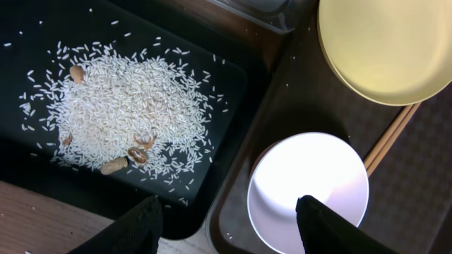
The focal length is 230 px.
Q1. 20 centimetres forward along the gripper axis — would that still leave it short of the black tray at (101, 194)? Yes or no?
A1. No.

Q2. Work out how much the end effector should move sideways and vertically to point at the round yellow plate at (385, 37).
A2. Right 17.9 centimetres, up 5.0 centimetres.

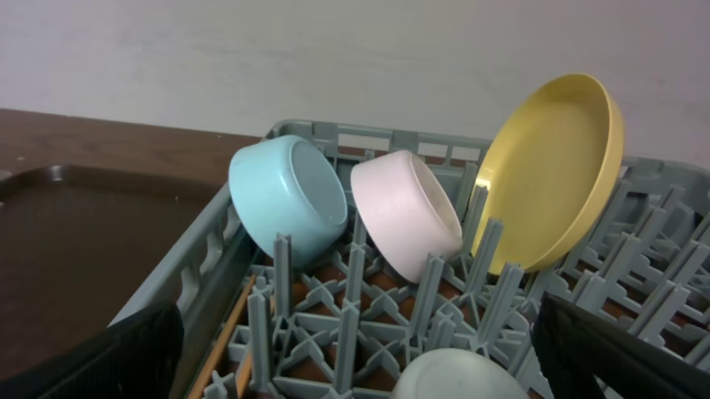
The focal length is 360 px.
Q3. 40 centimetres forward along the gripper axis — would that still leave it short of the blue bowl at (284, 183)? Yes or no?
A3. No.

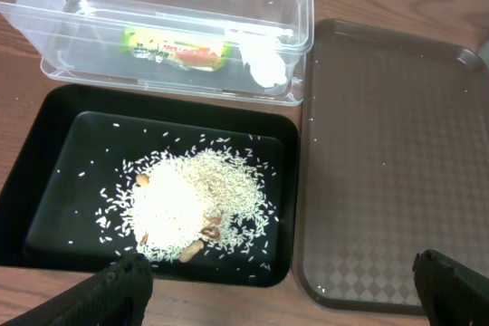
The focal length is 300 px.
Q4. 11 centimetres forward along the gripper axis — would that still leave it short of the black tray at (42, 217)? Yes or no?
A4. Yes.

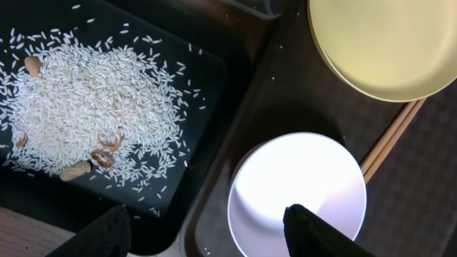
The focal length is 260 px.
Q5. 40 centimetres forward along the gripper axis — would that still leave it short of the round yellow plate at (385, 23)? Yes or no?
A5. No.

